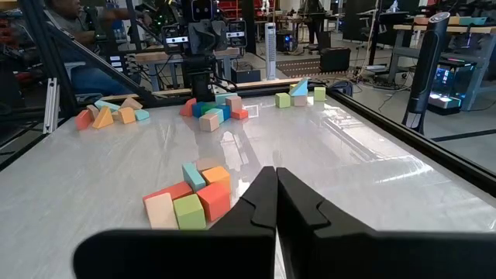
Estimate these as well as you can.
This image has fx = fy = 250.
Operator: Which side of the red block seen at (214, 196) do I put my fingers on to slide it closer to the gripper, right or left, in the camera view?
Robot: left
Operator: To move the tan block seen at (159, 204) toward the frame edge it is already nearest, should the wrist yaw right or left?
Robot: right
